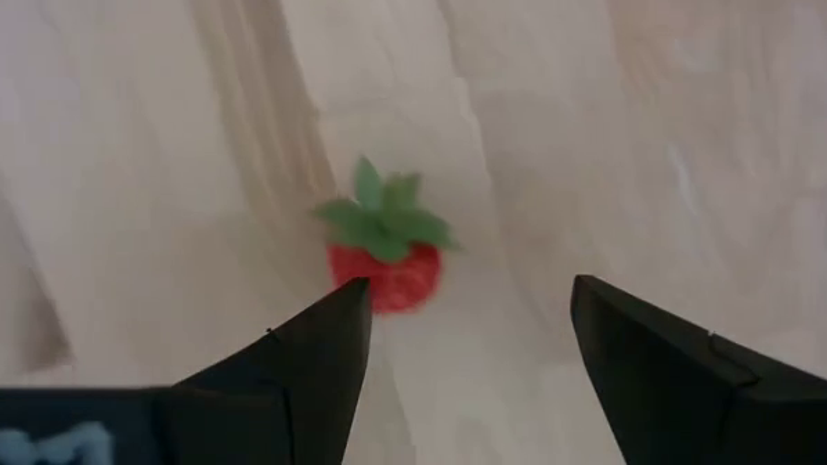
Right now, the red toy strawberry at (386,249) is 2.4 cm from the gripper tips.
